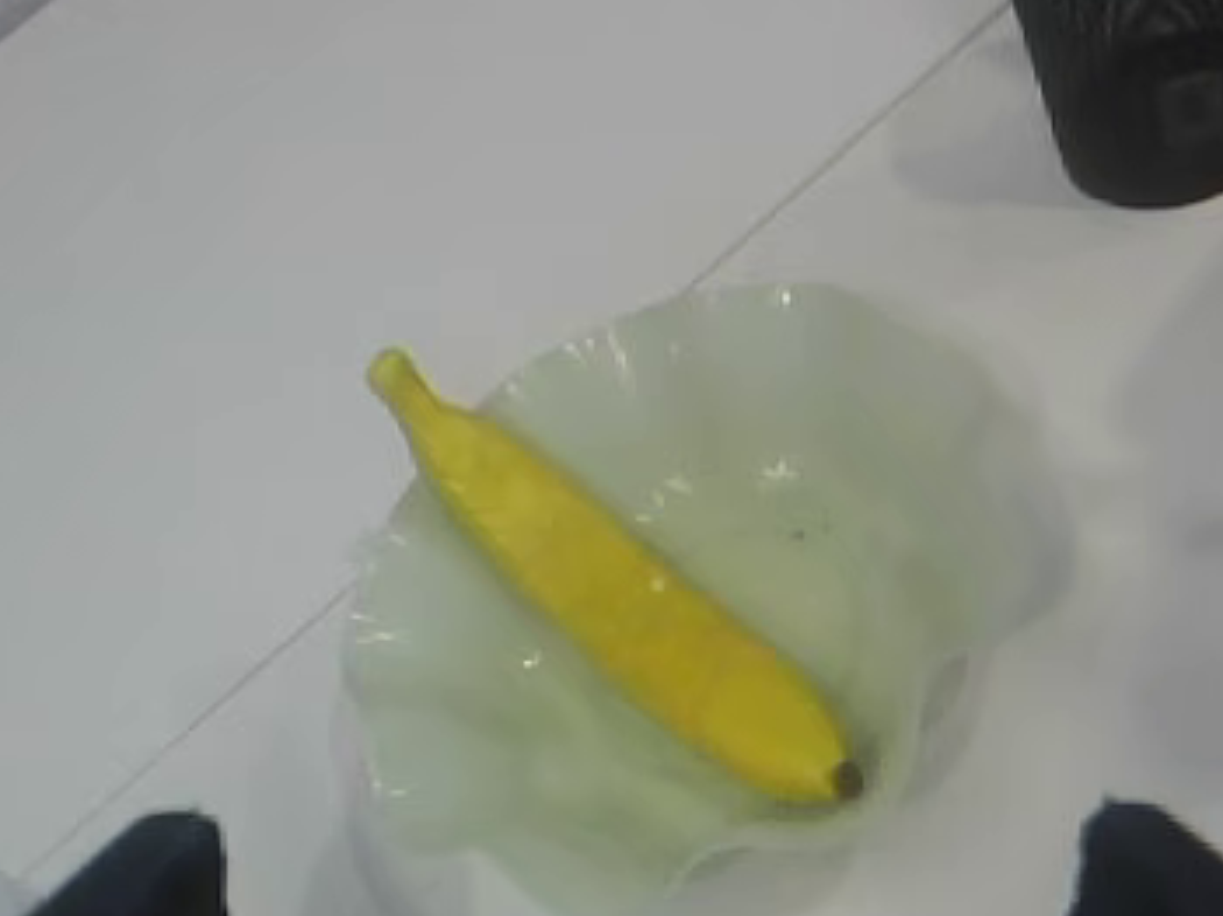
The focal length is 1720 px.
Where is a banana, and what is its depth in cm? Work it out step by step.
Pixel: (651, 631)
Endpoints: (568, 634), (645, 543)
Span in the image = sqrt((645 - 568)**2 + (634 - 543)**2) = 119 px
Real span ~ 3.8 cm
Depth = focal length * real span / span in the image = 1720 * 3.8 / 119 = 54.9 cm
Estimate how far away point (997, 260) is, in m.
0.61
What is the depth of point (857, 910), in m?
0.48
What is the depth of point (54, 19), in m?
1.04
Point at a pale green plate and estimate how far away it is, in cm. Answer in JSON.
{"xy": [829, 466], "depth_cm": 56.4}
